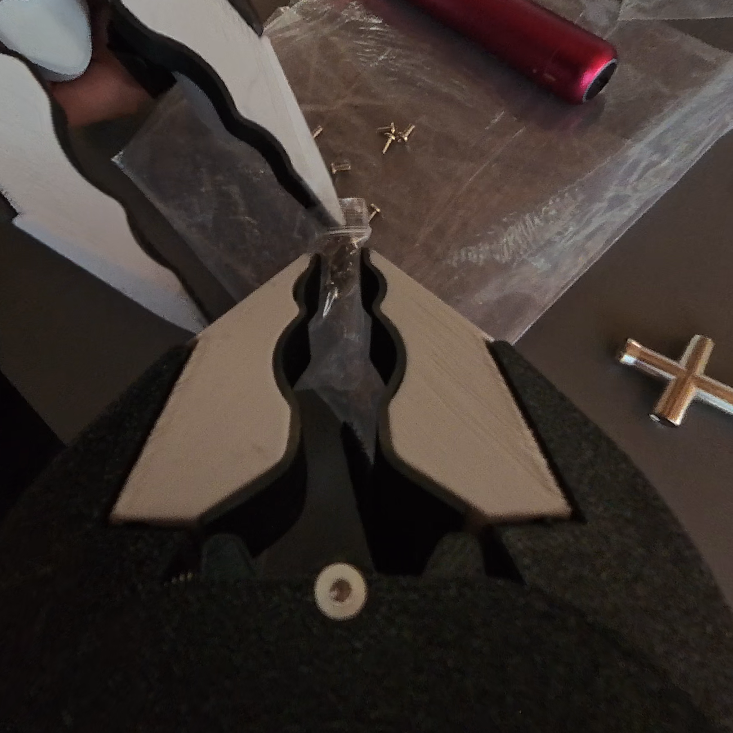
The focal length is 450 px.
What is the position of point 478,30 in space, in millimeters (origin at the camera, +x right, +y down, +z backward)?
(41, -124, -151)

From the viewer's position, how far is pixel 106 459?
7.2 centimetres

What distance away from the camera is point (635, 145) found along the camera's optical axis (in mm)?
144

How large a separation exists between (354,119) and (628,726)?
180mm

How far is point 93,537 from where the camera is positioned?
63 mm

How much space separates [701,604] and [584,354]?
8.8 cm

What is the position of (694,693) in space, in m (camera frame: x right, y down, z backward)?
(0.034, 0.033, -0.054)

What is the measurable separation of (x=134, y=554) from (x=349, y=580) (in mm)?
28

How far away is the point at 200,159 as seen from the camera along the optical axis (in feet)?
0.587

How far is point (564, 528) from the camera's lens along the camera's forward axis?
6.7 cm

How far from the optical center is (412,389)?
0.086 metres

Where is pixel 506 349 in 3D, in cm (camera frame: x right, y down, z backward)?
(2.8, -0.5, -9.5)

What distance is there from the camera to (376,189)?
160 millimetres

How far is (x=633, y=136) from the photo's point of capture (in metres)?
0.145

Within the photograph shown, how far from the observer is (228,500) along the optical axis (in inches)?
2.68
